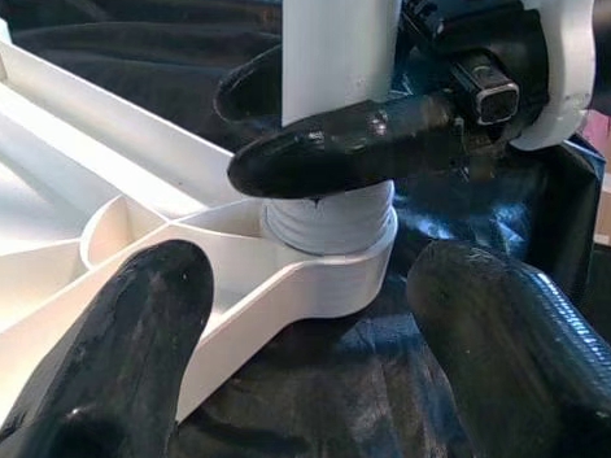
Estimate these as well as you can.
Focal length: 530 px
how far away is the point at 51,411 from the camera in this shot approx. 57 millimetres
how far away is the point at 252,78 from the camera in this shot approx. 194 millimetres
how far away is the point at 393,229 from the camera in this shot approx. 201 millimetres
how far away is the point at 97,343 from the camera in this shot approx. 65 millimetres
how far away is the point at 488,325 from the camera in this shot approx. 76 millimetres
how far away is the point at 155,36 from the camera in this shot approx. 373 millimetres
